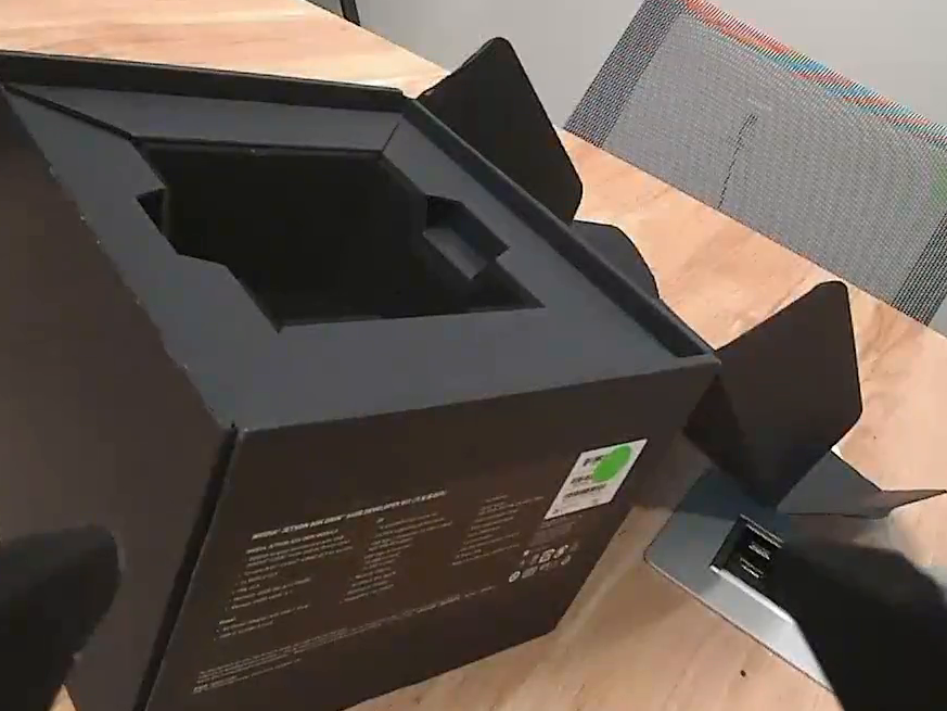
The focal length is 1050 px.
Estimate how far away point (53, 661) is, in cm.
9.8
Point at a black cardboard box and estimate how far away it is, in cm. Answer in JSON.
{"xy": [253, 321], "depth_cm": 31.8}
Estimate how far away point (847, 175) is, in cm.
109.8
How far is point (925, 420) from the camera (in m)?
0.826
